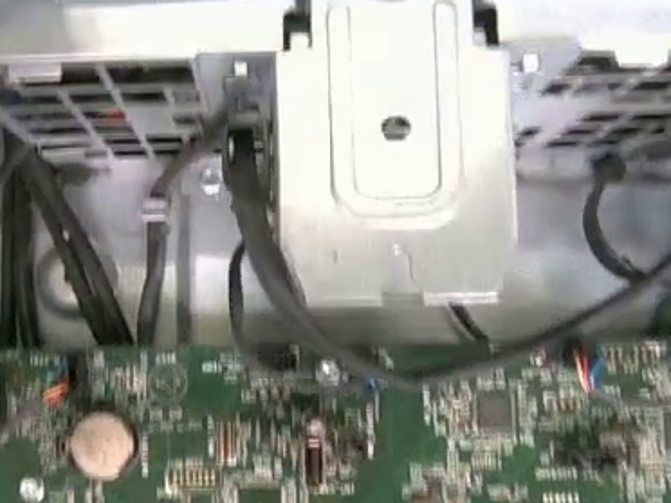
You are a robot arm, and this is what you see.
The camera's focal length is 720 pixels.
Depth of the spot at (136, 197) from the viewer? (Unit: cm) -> 24.2 cm
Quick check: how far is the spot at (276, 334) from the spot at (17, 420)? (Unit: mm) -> 88 mm
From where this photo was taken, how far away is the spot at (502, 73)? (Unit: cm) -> 15.6 cm
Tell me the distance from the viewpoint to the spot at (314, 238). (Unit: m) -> 0.147 m
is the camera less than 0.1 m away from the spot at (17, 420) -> no
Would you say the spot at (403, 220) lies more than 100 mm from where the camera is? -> yes
